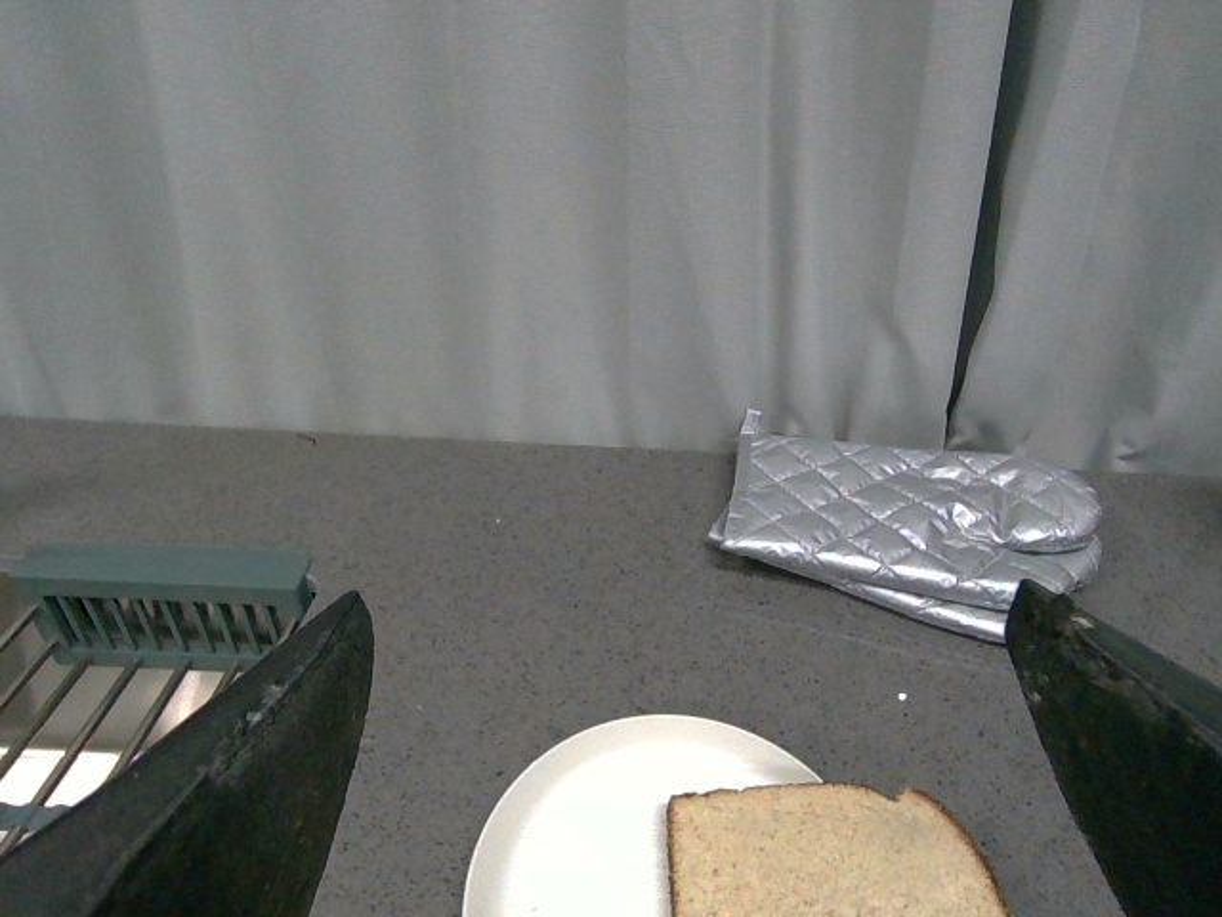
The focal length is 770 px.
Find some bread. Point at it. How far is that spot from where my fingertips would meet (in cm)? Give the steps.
Where the fingertips would meet: pixel (687, 608), depth: about 10.2 cm
Bread: pixel (831, 856), depth: about 33.4 cm
Ahead = object depth - fingertip depth = 33.4 - 10.2 = 23.2 cm
Right of the fingertips: about 8.7 cm
Down from the fingertips: about 15.2 cm
Straight-line distance = sqrt(ahead^2 + right^2 + down^2) = sqrt(23.2^2 + 8.7^2 + 15.2^2) = 29.1 cm
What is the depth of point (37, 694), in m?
0.462
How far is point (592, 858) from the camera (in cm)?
35.7
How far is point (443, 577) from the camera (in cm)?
51.4
